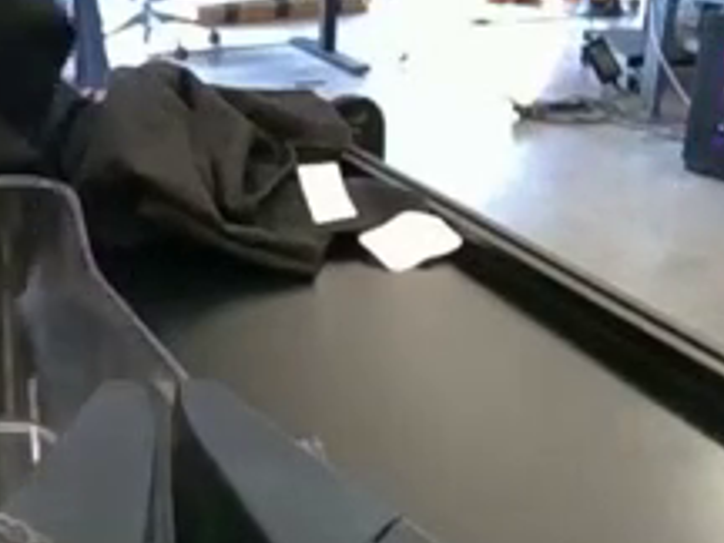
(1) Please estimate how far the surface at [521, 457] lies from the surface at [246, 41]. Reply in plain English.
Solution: About 300.1 cm.
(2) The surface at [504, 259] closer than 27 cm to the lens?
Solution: No
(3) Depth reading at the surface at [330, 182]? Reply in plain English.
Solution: It's 68.9 cm away.
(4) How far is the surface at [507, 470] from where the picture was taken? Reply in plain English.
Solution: I'd say 43.8 cm.
